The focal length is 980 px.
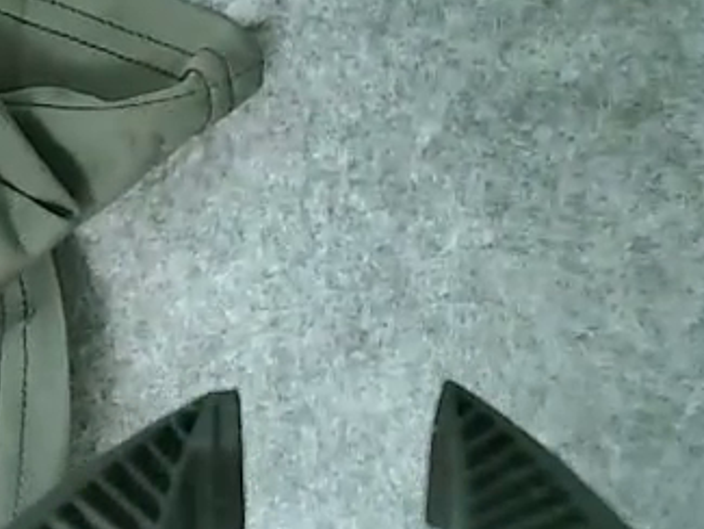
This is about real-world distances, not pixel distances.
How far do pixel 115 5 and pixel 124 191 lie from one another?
4.4cm

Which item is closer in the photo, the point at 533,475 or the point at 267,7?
the point at 533,475

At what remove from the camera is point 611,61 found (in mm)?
239

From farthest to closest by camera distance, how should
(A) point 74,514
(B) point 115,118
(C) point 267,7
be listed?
(C) point 267,7
(B) point 115,118
(A) point 74,514

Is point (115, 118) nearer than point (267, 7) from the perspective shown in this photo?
Yes

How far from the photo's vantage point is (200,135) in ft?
0.793

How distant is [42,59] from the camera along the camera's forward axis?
0.745ft

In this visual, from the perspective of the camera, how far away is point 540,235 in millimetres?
245

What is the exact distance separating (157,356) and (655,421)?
4.97 inches

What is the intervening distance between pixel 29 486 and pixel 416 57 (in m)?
0.137

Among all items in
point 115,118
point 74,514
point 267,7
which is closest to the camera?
point 74,514

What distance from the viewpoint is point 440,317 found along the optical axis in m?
0.247

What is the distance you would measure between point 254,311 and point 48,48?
0.081 m

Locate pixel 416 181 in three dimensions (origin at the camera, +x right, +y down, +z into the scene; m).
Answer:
(0.016, -0.021, 0.243)

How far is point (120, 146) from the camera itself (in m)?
0.219

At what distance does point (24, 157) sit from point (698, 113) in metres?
0.158

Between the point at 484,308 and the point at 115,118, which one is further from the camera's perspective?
the point at 484,308

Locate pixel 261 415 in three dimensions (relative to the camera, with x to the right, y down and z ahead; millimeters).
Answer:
(-23, 39, 250)

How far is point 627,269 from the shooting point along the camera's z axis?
246mm

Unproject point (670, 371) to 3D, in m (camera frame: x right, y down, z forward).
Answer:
(0.079, 0.027, 0.248)

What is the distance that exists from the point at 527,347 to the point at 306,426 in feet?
0.194

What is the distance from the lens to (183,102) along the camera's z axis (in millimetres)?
217

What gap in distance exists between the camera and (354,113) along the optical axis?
24.1cm
